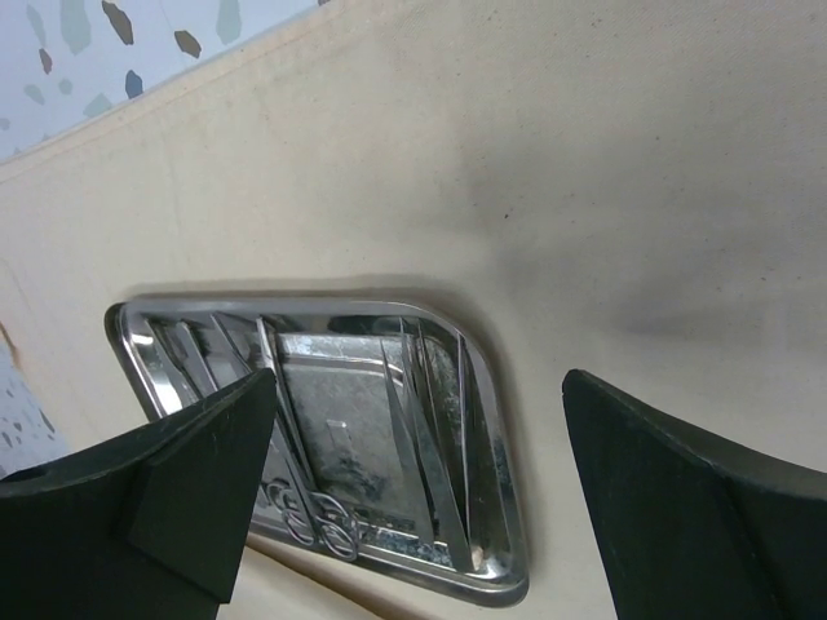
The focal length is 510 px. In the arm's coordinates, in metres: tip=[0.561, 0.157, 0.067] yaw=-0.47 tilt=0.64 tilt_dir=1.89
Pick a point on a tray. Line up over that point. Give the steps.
Tray: at (389, 386)
Where the gripper would land: (482, 316)
Gap right in the picture: about -0.041 m
Gap up in the picture: about -0.042 m
Picture right, in the arm's axes = (cos(yaw), sin(yaw)) = (cos(-0.47), sin(-0.47)) = (0.892, -0.453)
Picture up, in the arm's axes = (-sin(yaw), cos(yaw)) = (0.453, 0.892)
Move = gap right * picture right + gap up * picture up = -0.041 * (0.892, -0.453) + (-0.042) * (0.453, 0.892) = (-0.056, -0.019) m
Goal = tip + move = (0.561, 0.157) + (-0.056, -0.019) = (0.505, 0.138) m
Length of the move = sqrt((-0.056)^2 + (-0.019)^2) = 0.059 m
Already lined up (within 0.02 m)? 0.059 >= 0.02, so no
